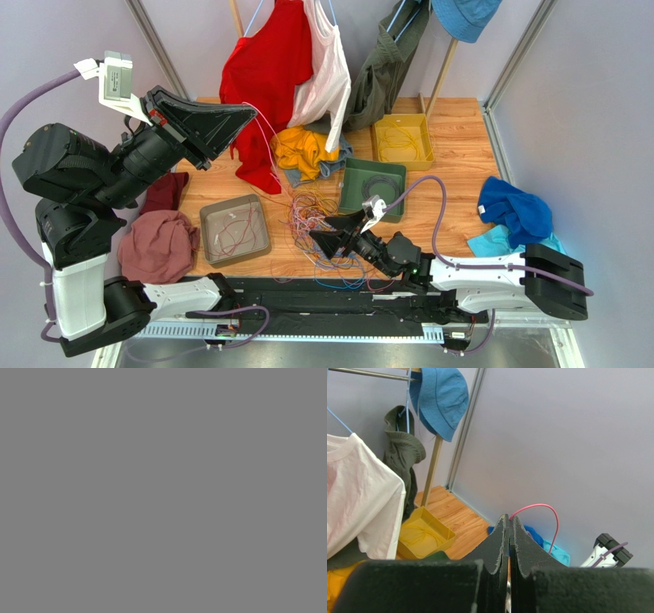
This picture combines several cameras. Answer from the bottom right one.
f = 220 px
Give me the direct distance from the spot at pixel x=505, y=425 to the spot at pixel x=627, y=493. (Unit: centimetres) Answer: about 55.4 centimetres
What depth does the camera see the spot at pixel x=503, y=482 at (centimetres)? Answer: about 104.7 centimetres
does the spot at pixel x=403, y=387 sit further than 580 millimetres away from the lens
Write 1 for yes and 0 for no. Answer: 1
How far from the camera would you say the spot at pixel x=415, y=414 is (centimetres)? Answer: about 81.1 centimetres
